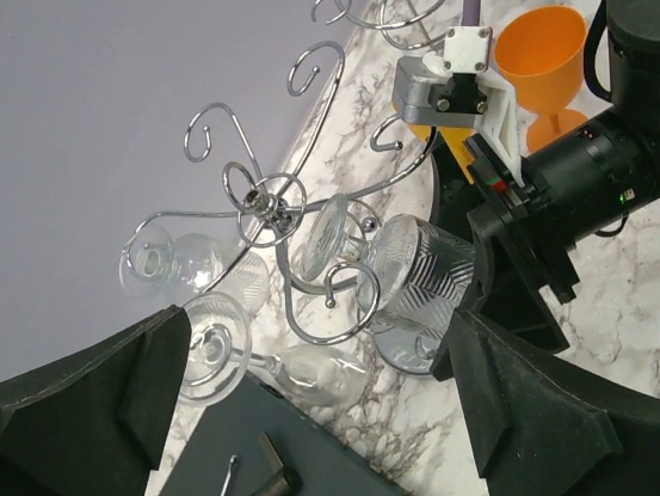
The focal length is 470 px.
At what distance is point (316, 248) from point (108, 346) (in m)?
0.185

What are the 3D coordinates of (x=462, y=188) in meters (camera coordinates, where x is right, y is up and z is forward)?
(0.086, 0.039, 0.303)

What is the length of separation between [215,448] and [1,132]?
455 mm

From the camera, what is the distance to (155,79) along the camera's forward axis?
0.629 m

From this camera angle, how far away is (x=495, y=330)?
0.390 feet

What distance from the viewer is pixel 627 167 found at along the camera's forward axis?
0.768 feet

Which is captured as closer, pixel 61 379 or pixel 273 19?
pixel 61 379

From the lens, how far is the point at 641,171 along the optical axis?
23.3 centimetres

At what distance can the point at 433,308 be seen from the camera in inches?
10.59

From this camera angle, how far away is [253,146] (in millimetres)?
780

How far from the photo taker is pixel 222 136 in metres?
0.732

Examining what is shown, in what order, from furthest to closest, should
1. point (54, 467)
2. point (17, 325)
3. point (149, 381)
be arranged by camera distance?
1. point (17, 325)
2. point (149, 381)
3. point (54, 467)

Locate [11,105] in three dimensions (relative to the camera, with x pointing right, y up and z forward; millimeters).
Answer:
(-348, 155, 518)

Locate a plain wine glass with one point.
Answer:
(258, 357)

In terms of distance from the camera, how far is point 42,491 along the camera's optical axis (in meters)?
0.077

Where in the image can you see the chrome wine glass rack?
(270,196)

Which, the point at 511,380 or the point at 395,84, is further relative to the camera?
the point at 395,84

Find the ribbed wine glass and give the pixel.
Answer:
[421, 282]

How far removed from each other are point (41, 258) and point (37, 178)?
10.0cm

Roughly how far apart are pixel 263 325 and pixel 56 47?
438mm
